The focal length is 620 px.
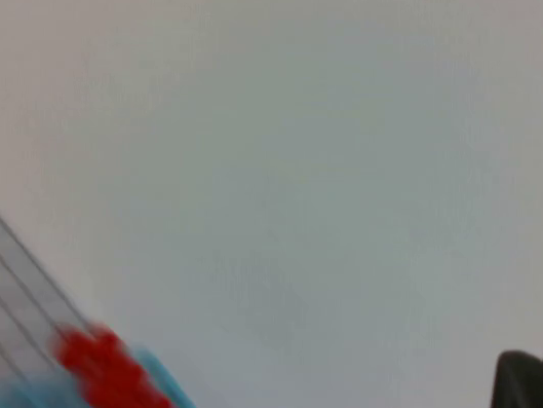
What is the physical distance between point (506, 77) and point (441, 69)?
0.128ft

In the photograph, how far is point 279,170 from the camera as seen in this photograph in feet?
1.454

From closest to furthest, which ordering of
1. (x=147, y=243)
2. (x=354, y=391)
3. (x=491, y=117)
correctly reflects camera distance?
(x=491, y=117)
(x=354, y=391)
(x=147, y=243)

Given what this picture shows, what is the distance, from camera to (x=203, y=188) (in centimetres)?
47.1

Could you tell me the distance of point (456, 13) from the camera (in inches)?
15.21

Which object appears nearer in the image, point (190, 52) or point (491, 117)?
point (491, 117)

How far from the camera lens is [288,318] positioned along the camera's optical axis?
1.477 feet

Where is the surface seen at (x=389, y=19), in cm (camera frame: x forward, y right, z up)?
(40.3, 7.6, 11.9)

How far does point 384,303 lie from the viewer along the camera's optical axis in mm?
419

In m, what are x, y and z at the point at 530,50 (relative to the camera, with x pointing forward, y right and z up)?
(0.370, 0.153, 0.091)

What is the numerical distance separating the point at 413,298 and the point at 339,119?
130 millimetres

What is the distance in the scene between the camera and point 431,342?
1.341 feet

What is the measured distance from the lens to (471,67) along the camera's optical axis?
385 mm

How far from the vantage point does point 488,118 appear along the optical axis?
38.3 cm

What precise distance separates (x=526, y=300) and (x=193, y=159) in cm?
25.3

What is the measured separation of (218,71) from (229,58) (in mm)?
13

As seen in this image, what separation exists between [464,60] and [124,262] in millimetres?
301

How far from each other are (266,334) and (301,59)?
0.201m

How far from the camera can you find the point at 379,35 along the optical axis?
406 mm

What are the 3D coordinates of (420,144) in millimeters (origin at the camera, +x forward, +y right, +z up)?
(401, 96, 39)

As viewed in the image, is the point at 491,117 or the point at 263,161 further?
the point at 263,161

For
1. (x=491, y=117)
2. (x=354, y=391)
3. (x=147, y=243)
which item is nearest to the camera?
(x=491, y=117)
